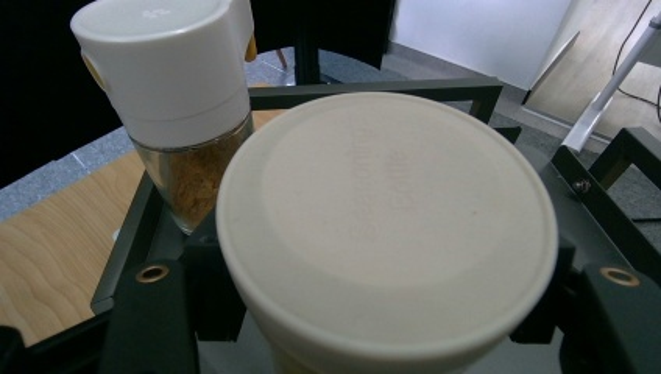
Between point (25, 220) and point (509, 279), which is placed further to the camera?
point (25, 220)

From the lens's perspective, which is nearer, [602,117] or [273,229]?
[273,229]

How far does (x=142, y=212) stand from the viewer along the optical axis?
0.620ft

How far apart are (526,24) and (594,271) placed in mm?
1757

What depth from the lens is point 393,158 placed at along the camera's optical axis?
0.080m

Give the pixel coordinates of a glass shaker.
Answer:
(183, 117)

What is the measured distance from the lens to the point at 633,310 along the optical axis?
61 millimetres

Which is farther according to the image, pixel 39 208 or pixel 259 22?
pixel 259 22

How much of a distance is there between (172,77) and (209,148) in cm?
3.5

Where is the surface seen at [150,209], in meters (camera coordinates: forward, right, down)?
(0.196, -0.104, 0.013)

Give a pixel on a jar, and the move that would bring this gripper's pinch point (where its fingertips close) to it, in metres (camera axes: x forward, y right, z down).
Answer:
[385,234], offset (-0.046, 0.002, 0.003)

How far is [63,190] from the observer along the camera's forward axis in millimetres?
399

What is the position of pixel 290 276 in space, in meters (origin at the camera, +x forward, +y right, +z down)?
(0.061, -0.007, 0.016)

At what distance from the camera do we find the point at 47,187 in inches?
48.95

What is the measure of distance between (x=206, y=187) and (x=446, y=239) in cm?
11.9

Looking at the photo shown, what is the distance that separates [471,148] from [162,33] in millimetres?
101

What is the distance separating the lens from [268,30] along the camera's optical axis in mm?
1336

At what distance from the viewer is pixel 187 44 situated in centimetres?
11.1

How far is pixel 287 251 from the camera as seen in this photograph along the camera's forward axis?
6.4cm
